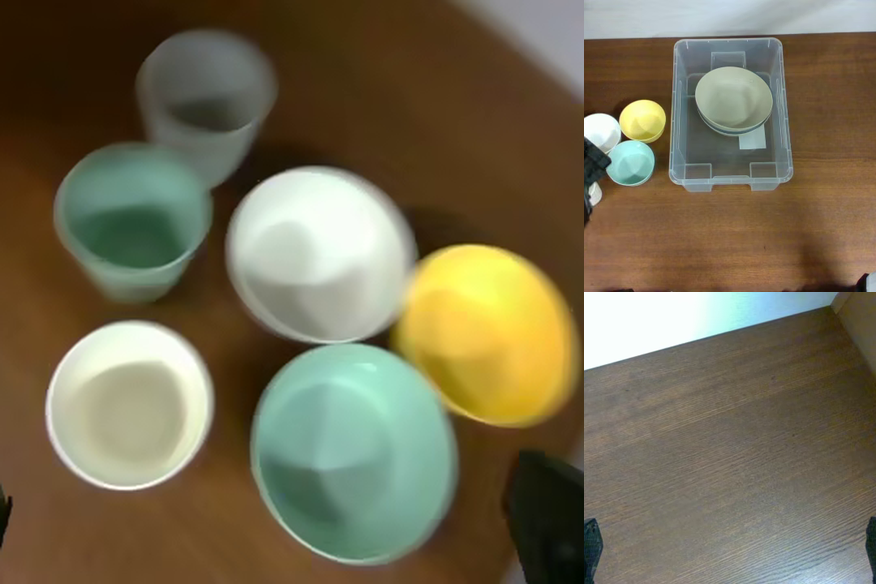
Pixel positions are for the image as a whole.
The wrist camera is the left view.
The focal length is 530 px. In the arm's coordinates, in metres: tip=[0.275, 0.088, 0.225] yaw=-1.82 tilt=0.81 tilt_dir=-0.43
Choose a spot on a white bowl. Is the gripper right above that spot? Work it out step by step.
White bowl: pixel (320, 252)
Where the gripper would land: (184, 476)
Offset right in the image ≈ 0.088 m
Offset up in the image ≈ 0.156 m
Image right, in the arm's axes = (cos(yaw), sin(yaw)) = (cos(-1.82), sin(-1.82)) = (-0.247, -0.969)
Image up, in the arm's axes = (-sin(yaw), cos(yaw)) = (0.969, -0.247)
Move = offset right × image right + offset up × image up = 0.088 × (-0.247, -0.969) + 0.156 × (0.969, -0.247) = (0.129, -0.124) m
New position = tip + move = (0.275, 0.088) + (0.129, -0.124) = (0.404, -0.036) m
Distance to move = √(0.129² + (-0.124)²) = 0.179 m
Lined up (within 0.02 m)? 0.179 ≥ 0.02, so no
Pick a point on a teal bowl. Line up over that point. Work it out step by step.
Teal bowl: pixel (354, 449)
Where the gripper would land: (184, 476)
Offset right in the image ≈ 0.108 m
Offset up in the image ≈ 0.018 m
Image right, in the arm's axes = (cos(yaw), sin(yaw)) = (cos(-1.82), sin(-1.82)) = (-0.247, -0.969)
Image up, in the arm's axes = (-sin(yaw), cos(yaw)) = (0.969, -0.247)
Move = offset right × image right + offset up × image up = 0.108 × (-0.247, -0.969) + 0.018 × (0.969, -0.247) = (-0.009, -0.109) m
New position = tip + move = (0.275, 0.088) + (-0.009, -0.109) = (0.266, -0.021) m
Distance to move = √((-0.009)² + (-0.109)²) = 0.109 m
Lined up before the move (within 0.02 m)? 0.109 ≥ 0.02, so no
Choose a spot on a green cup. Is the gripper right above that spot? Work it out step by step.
Green cup: pixel (134, 219)
Where the gripper would land: (184, 476)
Offset right in the image ≈ -0.043 m
Offset up in the image ≈ 0.158 m
Image right, in the arm's axes = (cos(yaw), sin(yaw)) = (cos(-1.82), sin(-1.82)) = (-0.247, -0.969)
Image up, in the arm's axes = (-sin(yaw), cos(yaw)) = (0.969, -0.247)
Move = offset right × image right + offset up × image up = -0.043 × (-0.247, -0.969) + 0.158 × (0.969, -0.247) = (0.164, 0.003) m
New position = tip + move = (0.275, 0.088) + (0.164, 0.003) = (0.439, 0.091) m
Distance to move = √(0.164² + 0.003²) = 0.164 m
Lined up (within 0.02 m)? 0.164 ≥ 0.02, so no
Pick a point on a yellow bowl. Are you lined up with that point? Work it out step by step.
Yellow bowl: pixel (487, 331)
Where the gripper would land: (184, 476)
Offset right in the image ≈ 0.217 m
Offset up in the image ≈ 0.104 m
Image right, in the arm's axes = (cos(yaw), sin(yaw)) = (cos(-1.82), sin(-1.82)) = (-0.247, -0.969)
Image up, in the arm's axes = (-sin(yaw), cos(yaw)) = (0.969, -0.247)
Move = offset right × image right + offset up × image up = 0.217 × (-0.247, -0.969) + 0.104 × (0.969, -0.247) = (0.047, -0.236) m
New position = tip + move = (0.275, 0.088) + (0.047, -0.236) = (0.322, -0.148) m
Distance to move = √(0.047² + (-0.236)²) = 0.241 m
Lined up (within 0.02 m)? 0.241 ≥ 0.02, so no
